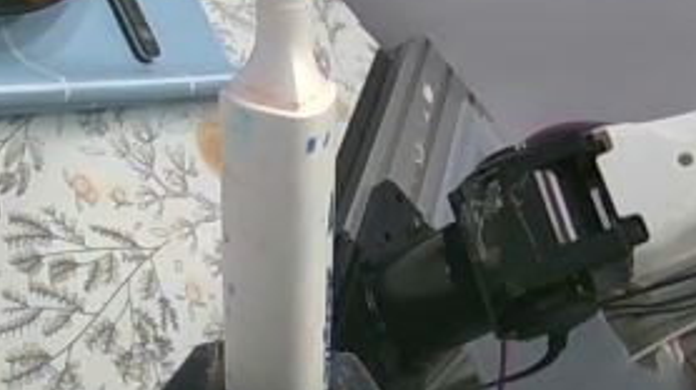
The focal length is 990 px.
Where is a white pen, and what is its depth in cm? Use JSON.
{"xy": [281, 98], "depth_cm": 9.7}
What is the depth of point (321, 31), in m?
0.654
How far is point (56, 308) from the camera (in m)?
0.384
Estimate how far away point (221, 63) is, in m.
0.539
